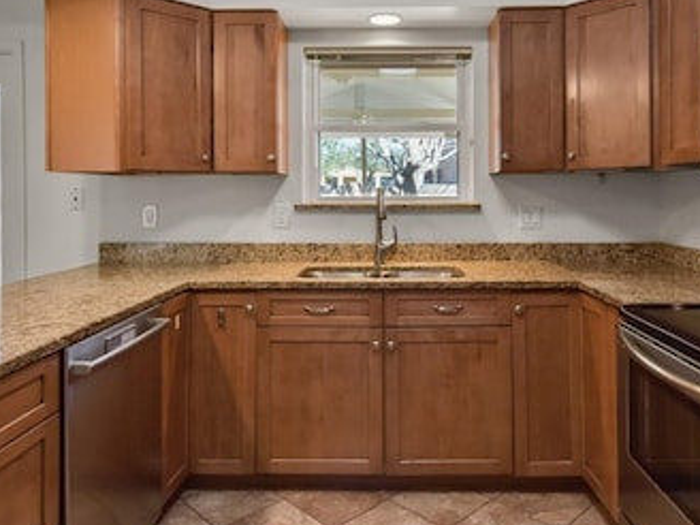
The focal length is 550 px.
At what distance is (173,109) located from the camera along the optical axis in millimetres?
2529

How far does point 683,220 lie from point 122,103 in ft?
8.60

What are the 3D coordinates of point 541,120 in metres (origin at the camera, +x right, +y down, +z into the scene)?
(0.92, -0.68, 2.48)

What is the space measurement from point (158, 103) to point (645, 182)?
245 cm

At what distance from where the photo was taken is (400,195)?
2967 millimetres

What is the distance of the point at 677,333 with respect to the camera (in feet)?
4.55

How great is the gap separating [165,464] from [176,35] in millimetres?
1847

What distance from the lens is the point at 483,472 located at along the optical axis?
2.40m

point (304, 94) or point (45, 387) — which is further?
point (304, 94)

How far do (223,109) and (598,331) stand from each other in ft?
6.36

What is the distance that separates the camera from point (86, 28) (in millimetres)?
2372

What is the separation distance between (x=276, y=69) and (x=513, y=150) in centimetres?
122

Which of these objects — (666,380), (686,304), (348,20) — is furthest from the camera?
(348,20)

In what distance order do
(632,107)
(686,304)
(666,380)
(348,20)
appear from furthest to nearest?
(348,20) > (632,107) > (686,304) > (666,380)

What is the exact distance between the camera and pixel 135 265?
2.95 metres

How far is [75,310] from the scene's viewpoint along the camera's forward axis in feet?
6.10

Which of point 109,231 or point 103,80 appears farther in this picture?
point 109,231

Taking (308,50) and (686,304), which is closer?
(686,304)

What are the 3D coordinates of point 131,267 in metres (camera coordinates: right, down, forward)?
(-1.11, 0.00, 2.91)

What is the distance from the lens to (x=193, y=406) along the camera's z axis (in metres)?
2.49

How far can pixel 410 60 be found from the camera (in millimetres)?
2860

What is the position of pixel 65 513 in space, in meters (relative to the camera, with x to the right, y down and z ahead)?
(-0.75, 0.65, 1.62)

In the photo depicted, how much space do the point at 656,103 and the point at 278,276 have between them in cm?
177
